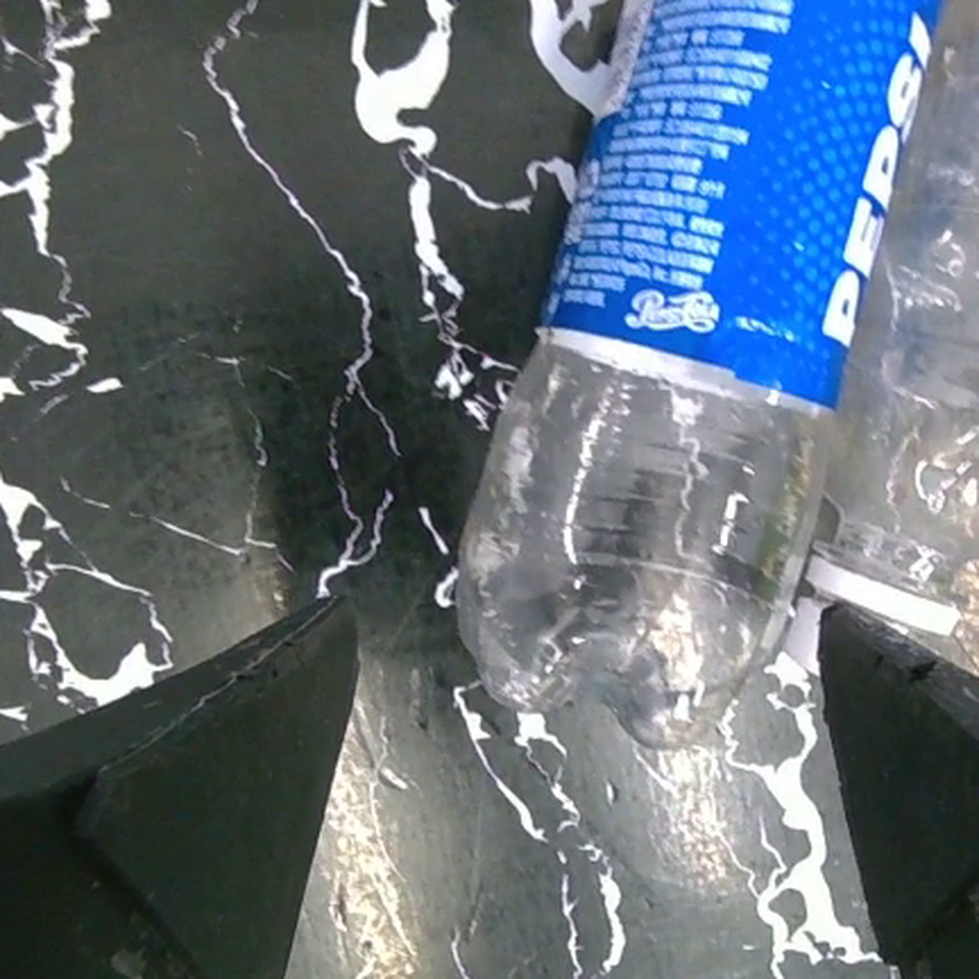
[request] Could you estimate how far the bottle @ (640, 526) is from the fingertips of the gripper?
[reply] It's 1.9 centimetres.
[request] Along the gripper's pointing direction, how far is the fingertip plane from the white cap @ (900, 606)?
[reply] Approximately 1.4 centimetres.
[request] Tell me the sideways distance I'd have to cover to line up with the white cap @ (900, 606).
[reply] 6.1 centimetres right.
